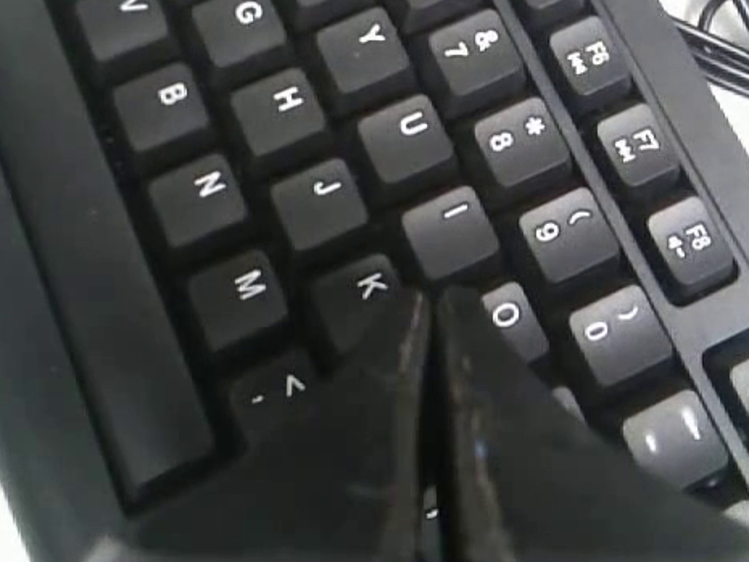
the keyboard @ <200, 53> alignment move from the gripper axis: Left by 1.7 in and up by 1.6 in
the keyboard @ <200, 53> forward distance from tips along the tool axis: 1.7 in
